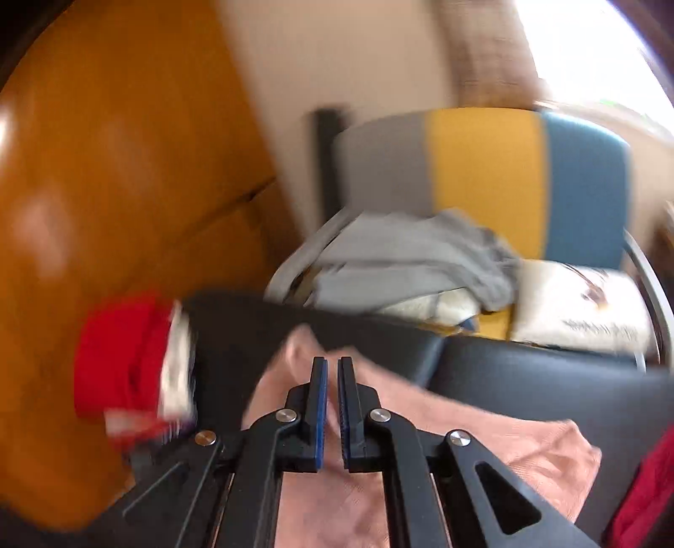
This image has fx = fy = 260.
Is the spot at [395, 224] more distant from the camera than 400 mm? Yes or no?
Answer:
yes
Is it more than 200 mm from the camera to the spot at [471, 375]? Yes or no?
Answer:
yes
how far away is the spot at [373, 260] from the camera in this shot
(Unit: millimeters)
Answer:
773
